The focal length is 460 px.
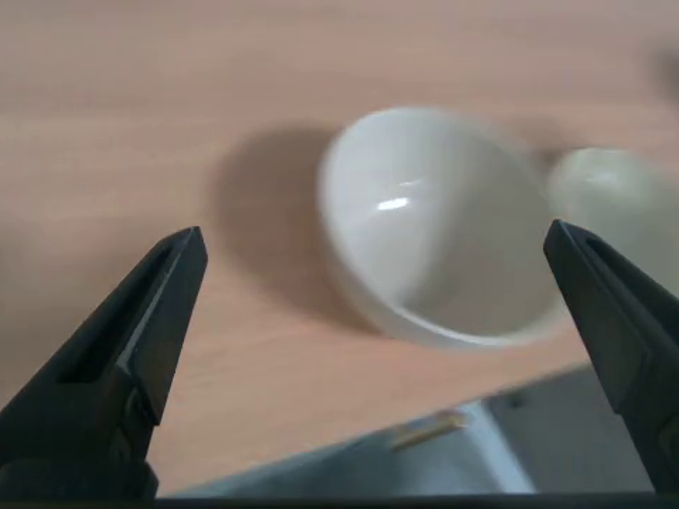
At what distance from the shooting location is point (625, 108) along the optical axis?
48.7 cm

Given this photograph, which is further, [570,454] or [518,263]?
[570,454]

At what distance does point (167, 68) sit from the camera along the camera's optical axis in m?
0.315

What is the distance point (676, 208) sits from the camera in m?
0.390

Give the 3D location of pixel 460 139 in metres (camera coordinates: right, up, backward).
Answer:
(0.069, 0.066, -0.265)

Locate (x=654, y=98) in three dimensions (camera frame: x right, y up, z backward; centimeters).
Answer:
(36.2, 18.0, -52.5)

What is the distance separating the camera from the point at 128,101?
0.288m

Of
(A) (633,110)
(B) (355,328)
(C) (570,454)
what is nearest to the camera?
(B) (355,328)

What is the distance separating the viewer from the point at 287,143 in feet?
1.001

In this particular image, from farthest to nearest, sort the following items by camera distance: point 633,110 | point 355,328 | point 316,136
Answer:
1. point 633,110
2. point 316,136
3. point 355,328

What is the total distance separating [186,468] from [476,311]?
0.528ft

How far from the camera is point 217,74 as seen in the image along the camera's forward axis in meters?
0.325

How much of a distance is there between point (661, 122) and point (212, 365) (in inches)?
20.90

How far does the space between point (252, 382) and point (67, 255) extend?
108mm

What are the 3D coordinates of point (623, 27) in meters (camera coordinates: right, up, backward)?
(0.394, 0.315, -0.635)

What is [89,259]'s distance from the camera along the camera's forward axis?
22.2cm

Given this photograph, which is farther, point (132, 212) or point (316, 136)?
point (316, 136)

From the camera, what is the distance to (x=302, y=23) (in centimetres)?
39.5

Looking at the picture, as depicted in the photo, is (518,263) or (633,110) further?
(633,110)

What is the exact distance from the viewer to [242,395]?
0.206 m

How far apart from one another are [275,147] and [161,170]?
73 mm

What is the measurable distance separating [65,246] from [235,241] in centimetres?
8.1

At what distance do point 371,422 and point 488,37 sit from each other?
432 millimetres
